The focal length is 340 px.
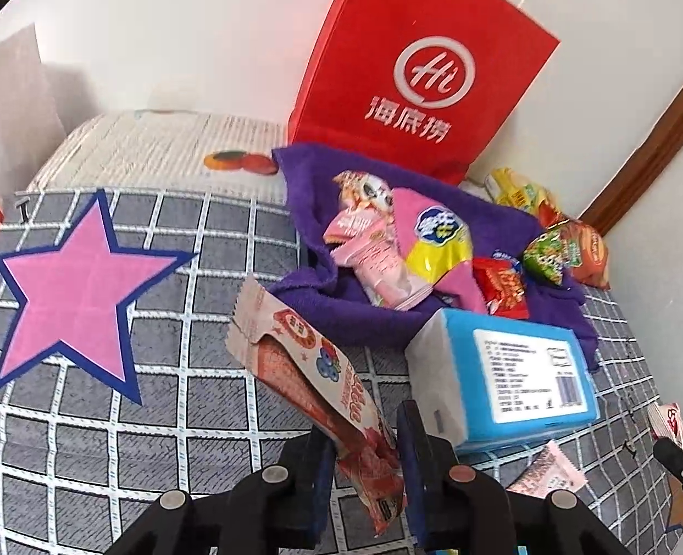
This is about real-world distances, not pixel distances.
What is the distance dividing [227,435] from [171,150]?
11.93 inches

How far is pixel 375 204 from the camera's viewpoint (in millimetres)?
287

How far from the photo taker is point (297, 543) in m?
0.055

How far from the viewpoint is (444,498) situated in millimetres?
61

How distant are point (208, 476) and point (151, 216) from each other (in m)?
0.205

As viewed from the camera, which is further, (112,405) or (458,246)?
(458,246)

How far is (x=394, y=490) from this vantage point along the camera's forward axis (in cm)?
10.8

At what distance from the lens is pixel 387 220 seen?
28.0 centimetres

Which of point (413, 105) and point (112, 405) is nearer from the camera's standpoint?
point (112, 405)

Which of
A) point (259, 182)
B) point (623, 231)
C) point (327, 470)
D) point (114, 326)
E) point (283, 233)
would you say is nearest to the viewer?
point (327, 470)

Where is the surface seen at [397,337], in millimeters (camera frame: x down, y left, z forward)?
(42, -40, 237)

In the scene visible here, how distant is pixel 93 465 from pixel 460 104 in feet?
1.450

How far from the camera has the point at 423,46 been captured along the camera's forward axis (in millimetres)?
270

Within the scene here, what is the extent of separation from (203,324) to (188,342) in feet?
0.053

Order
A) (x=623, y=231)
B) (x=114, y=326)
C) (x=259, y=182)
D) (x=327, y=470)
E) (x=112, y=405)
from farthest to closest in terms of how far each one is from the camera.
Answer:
(x=623, y=231)
(x=259, y=182)
(x=114, y=326)
(x=112, y=405)
(x=327, y=470)

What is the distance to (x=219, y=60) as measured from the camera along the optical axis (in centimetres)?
34.7

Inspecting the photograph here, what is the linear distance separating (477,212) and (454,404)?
0.295 meters

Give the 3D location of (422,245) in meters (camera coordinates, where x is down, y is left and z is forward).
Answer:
(-0.026, -0.064, 0.263)

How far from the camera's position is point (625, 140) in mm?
485

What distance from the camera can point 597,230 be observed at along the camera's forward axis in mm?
636

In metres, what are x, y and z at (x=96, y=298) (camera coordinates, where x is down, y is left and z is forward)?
(0.008, 0.172, 0.191)

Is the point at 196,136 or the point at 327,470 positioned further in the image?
the point at 196,136

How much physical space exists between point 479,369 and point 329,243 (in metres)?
0.137
